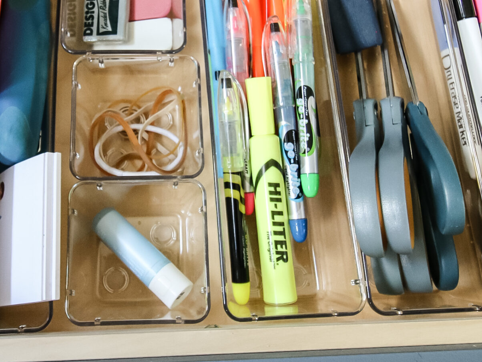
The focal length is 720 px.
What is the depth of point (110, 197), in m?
0.413
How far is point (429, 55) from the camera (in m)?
0.445
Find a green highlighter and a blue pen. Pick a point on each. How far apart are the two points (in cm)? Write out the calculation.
Green highlighter: at (271, 197), depth: about 38.3 cm
Blue pen: at (286, 120), depth: about 40.1 cm
Difference across the image: about 4.2 cm
Depth difference = 40.1 - 38.3 = 1.8 cm
Straight-line distance = sqrt(difference across the image^2 + depth difference^2) = sqrt(4.2^2 + 1.8^2) = 4.6 cm
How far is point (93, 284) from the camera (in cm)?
39.6
